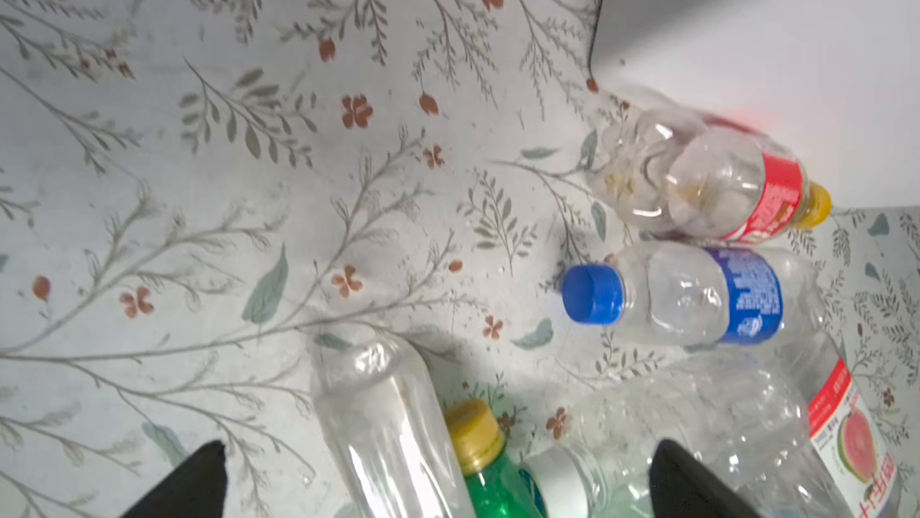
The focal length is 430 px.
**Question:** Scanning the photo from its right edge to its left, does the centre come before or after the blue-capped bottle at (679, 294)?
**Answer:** After

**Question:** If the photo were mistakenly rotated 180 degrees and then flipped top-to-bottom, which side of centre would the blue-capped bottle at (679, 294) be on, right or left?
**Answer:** Left

